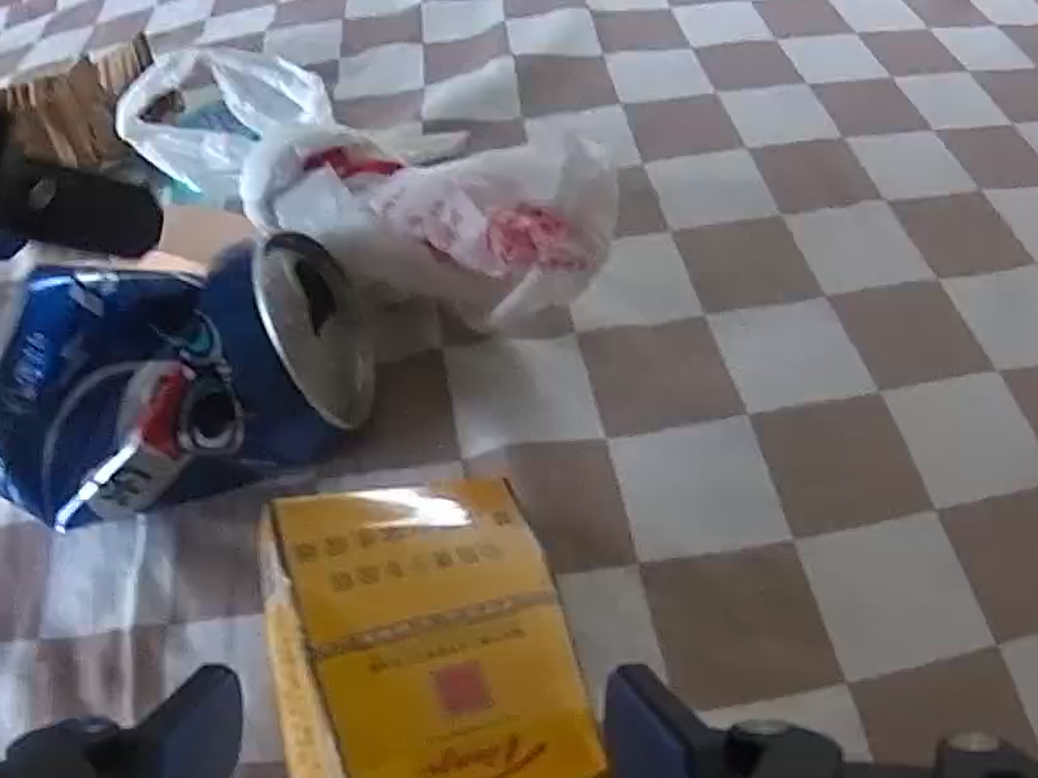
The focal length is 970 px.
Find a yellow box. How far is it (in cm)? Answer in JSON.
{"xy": [436, 662], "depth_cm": 17.9}
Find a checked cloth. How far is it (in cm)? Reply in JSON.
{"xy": [800, 64], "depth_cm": 34.7}
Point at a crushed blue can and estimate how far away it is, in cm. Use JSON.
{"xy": [150, 389], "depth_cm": 22.3}
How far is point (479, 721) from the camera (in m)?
0.17
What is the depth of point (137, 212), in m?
0.17
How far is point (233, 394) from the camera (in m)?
0.22
